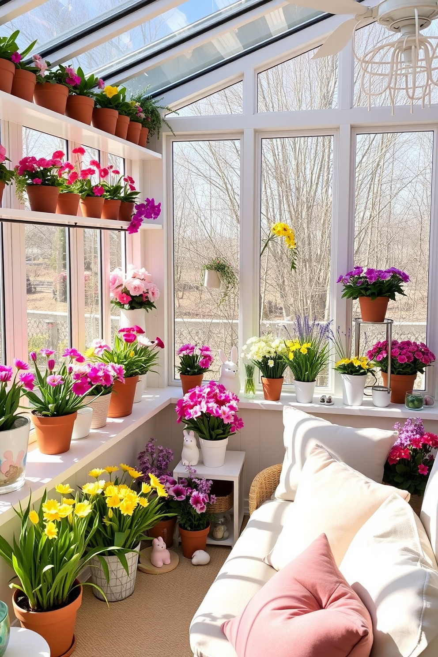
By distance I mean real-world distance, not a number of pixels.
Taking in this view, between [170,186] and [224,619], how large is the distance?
2717 millimetres

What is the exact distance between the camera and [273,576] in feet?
6.00

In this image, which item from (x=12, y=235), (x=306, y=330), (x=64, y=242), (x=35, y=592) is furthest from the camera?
(x=306, y=330)

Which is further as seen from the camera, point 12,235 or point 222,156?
point 222,156

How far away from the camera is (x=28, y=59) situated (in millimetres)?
2555

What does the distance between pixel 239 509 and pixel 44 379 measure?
1449mm

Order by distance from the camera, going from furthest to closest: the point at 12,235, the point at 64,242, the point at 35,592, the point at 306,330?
the point at 306,330 → the point at 64,242 → the point at 12,235 → the point at 35,592

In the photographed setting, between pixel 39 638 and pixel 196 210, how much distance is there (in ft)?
8.87

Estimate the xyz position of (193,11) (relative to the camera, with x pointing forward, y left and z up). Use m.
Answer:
(3.00, 0.14, 1.68)

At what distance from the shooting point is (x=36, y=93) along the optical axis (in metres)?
2.48

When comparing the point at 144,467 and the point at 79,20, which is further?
the point at 144,467

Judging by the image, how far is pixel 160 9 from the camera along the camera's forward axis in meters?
2.75

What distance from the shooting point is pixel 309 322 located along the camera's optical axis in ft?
12.0

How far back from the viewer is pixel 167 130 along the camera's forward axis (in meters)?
3.67

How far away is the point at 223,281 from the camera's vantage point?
12.3 ft

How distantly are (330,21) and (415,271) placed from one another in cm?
161

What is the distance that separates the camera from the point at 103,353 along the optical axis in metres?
3.06

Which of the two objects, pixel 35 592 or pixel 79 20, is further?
pixel 79 20

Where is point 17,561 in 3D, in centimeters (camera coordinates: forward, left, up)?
(211, 75, -87)

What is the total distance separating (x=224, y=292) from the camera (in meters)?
3.77

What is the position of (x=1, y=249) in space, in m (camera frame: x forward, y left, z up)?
(2.46, 0.94, 0.34)

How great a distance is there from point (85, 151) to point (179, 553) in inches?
91.1

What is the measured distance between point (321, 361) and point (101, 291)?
141cm
